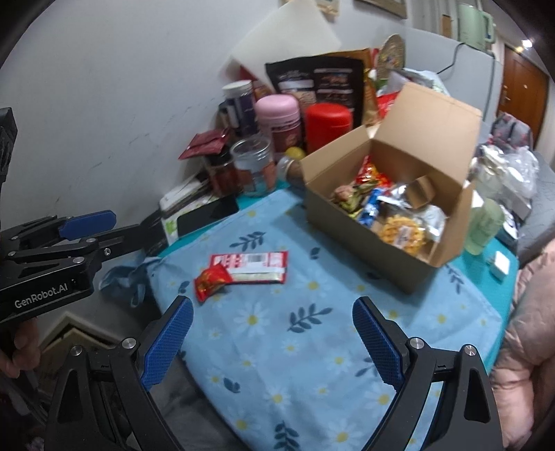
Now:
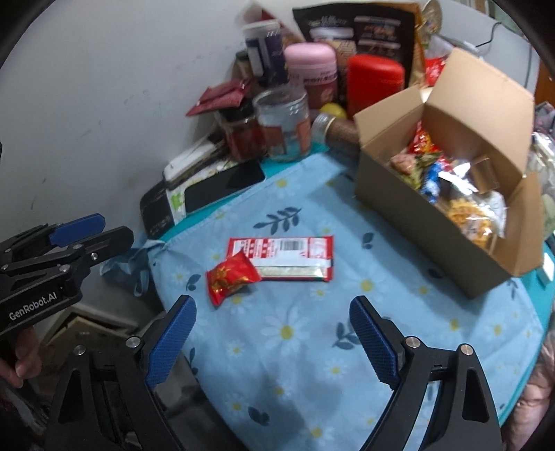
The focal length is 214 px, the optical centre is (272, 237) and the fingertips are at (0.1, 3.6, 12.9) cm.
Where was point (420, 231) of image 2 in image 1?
[354, 243]
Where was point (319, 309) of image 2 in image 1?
[276, 303]
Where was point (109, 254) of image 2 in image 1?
[123, 250]
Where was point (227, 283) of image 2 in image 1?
[209, 284]
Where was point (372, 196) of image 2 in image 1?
[319, 220]
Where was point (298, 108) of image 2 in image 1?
[265, 154]
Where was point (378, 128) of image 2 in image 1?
[320, 168]
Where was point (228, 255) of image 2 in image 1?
[210, 266]
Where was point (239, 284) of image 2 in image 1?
[218, 284]
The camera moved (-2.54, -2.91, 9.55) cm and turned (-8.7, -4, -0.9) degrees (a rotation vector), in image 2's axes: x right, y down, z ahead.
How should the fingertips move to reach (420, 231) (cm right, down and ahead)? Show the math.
In image 1: (354, 243)
Lens distortion: too large to triangulate
Depth by eye ≈ 20.8 cm
Right of the camera ≈ 17.5 cm
Down from the camera ≈ -0.7 cm
From the fingertips = (right, down, depth) - fingertips = (17.5, -0.7, 20.8) - (0.1, 3.6, 12.9) = (17.4, -4.3, 7.9) cm
Between the fingers? no
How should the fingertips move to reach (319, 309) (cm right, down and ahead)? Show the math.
In image 1: (276, 303)
Lens distortion: small
With the camera's turn undone = (276, 303) rotated by (8.7, 4, 0.9) degrees = (290, 269)
Shift in y = 269 - 309 = -40 px
Pixels from centre = 269 - 237 = 32 px
Depth = (focal length · move down - pixels from centre · move ahead) / shift = (214 · (-2.91) - 32 · 9.55) / (-40) = (-622.74 - 305.6) / (-40) = -928.34 / (-40) = 23.2 cm
Right of the camera ≈ 5.4 cm
Down from the camera ≈ 8.3 cm
From the fingertips = (right, down, depth) - fingertips = (5.4, 8.3, 23.2) - (0.1, 3.6, 12.9) = (5.3, 4.7, 10.3) cm
Between the fingers? no
